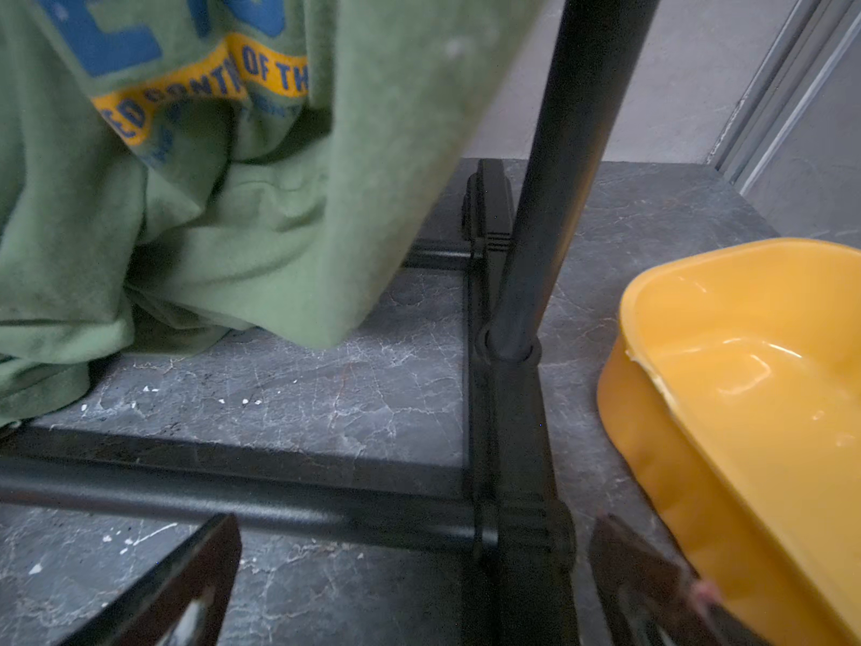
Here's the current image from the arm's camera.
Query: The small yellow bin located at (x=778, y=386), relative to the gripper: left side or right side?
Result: It's right for the small yellow bin located at (x=778, y=386).
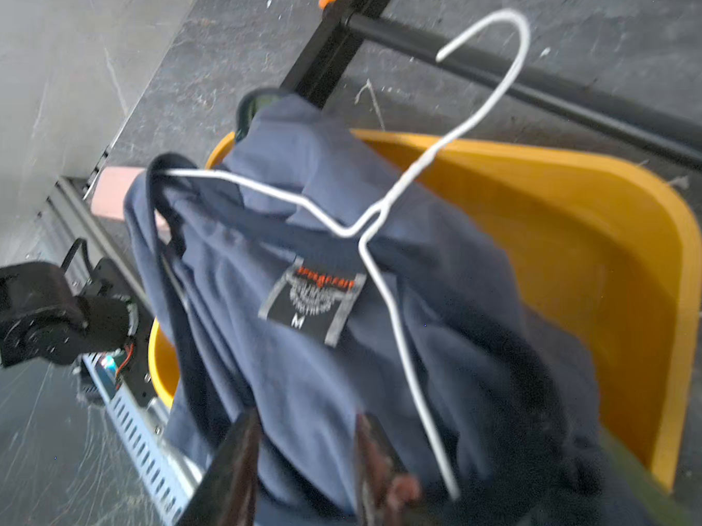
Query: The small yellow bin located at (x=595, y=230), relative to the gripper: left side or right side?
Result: It's right for the small yellow bin located at (x=595, y=230).
